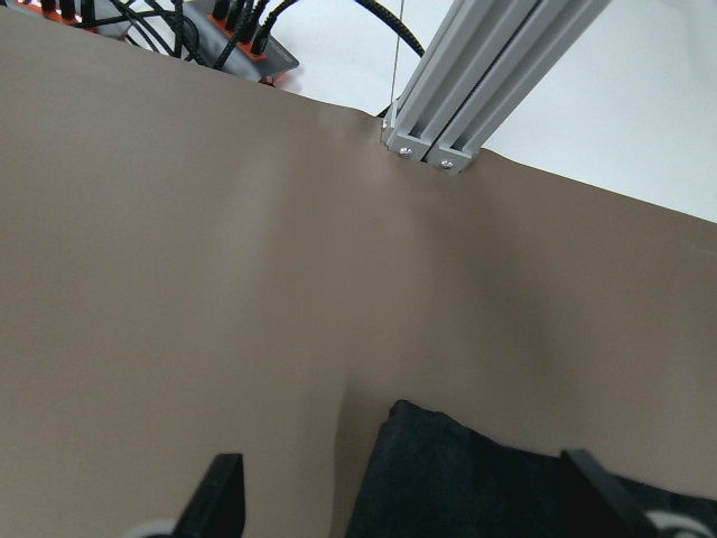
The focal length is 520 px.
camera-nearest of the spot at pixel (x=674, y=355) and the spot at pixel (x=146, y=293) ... The spot at pixel (x=146, y=293).
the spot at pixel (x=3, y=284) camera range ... 27.9cm.
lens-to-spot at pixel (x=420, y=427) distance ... 31.0cm.
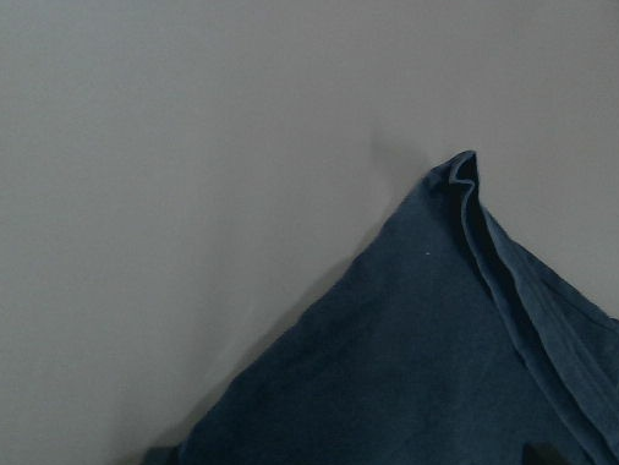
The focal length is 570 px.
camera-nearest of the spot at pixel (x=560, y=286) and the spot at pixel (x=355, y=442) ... The spot at pixel (x=355, y=442).
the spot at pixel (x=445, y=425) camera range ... 29.0cm.
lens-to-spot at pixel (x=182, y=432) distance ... 23.7cm.
